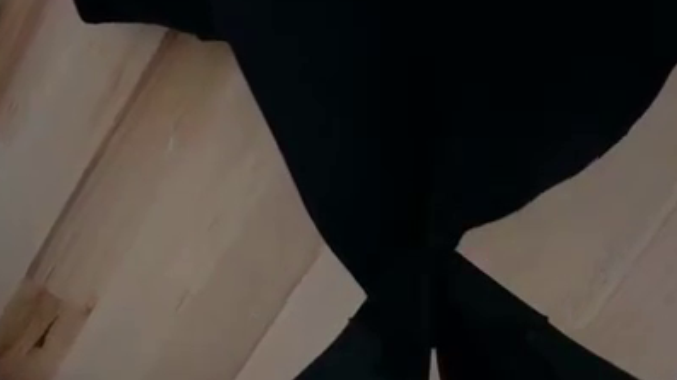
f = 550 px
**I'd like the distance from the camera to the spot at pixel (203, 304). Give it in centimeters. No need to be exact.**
About 32 cm

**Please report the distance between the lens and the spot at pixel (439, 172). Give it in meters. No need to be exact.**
About 0.27 m

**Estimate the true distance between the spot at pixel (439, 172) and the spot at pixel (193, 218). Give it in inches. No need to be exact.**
About 6 in

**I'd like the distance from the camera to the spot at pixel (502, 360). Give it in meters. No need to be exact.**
About 0.06 m

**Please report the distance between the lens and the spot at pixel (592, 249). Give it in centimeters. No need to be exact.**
About 28 cm

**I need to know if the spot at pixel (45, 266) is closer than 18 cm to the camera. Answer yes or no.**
No

